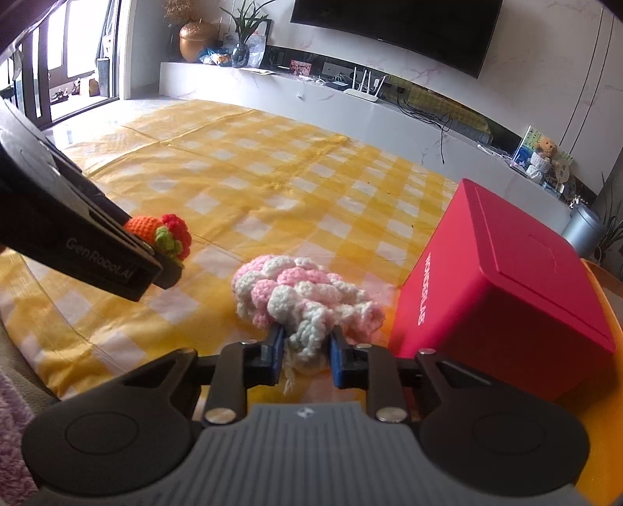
**Question:** Which has the lower depth value, point <96, 271> or the yellow checked cloth at <241, 187>?
**Answer:** The nearer one is point <96, 271>.

**Question:** Depth to point <219, 46>, please.
**Answer:** The camera is 1620 millimetres from point <219, 46>.

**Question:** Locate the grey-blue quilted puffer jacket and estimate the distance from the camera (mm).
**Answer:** This image doesn't seem to have a grey-blue quilted puffer jacket in it.

